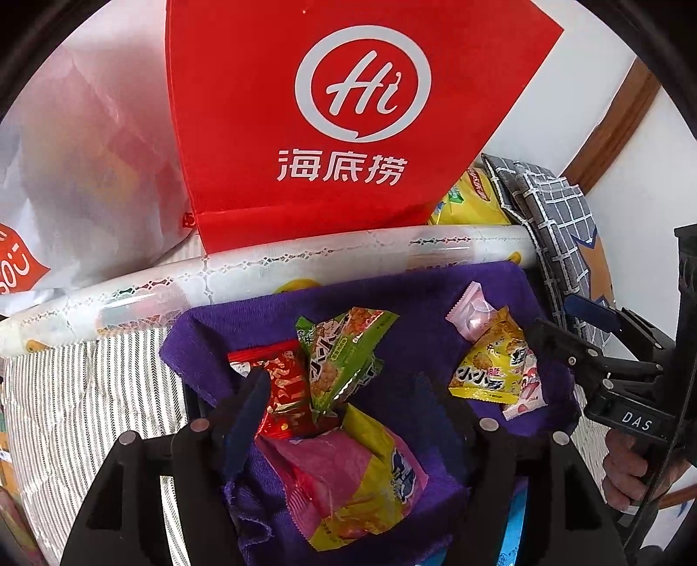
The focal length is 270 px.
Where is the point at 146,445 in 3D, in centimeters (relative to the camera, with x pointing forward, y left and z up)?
(6.2, 6.7, -4.8)

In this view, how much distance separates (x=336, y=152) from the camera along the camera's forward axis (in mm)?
160

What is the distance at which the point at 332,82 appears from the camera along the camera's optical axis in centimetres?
11.1

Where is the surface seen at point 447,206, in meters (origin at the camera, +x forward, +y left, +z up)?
(0.260, -0.111, 0.103)

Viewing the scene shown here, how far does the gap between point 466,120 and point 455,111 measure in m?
0.013

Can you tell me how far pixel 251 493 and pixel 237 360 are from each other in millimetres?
90

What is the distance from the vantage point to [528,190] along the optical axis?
0.797 feet

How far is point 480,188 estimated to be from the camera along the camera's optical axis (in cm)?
30.4

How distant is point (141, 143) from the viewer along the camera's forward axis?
13.3 cm

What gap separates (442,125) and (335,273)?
13.4 centimetres

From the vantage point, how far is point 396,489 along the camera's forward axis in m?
0.109

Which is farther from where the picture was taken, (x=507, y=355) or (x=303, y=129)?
(x=507, y=355)

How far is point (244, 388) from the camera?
0.094 meters

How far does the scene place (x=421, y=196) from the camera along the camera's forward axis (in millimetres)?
216

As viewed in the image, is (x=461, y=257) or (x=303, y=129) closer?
(x=303, y=129)

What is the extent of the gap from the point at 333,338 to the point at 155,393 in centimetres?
14.1

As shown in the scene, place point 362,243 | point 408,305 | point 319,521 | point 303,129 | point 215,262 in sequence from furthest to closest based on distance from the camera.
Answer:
point 408,305 → point 362,243 → point 215,262 → point 303,129 → point 319,521
